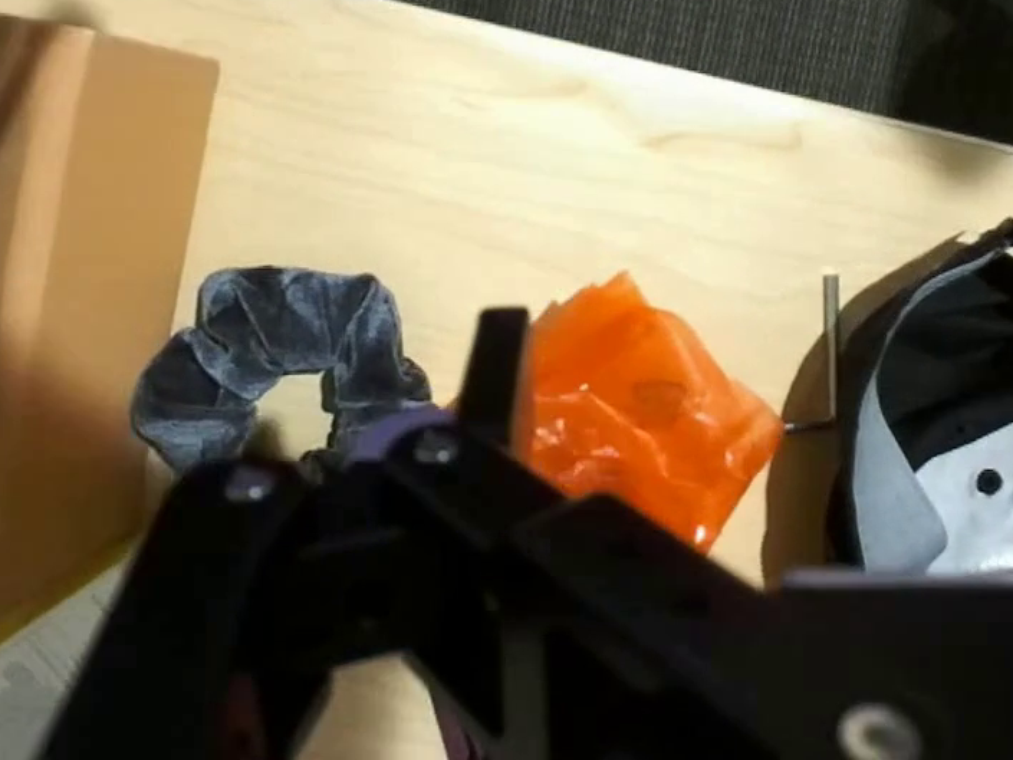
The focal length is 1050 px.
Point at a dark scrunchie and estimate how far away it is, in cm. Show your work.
Pixel: (273, 367)
Edge pixels: (140, 376), (403, 351)
Span in the image = sqrt((403 - 140)^2 + (376 - 351)^2) = 264 px
True span ≈ 8.0 cm
Depth = focal length * true span / span in the image = 1050 * 8.0 / 264 = 31.8 cm
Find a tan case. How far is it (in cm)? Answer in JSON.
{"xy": [59, 270], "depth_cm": 28.8}
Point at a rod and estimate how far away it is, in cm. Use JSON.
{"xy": [831, 344], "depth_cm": 39.2}
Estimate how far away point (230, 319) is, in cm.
33.1
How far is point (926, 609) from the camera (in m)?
0.094
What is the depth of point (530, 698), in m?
0.099
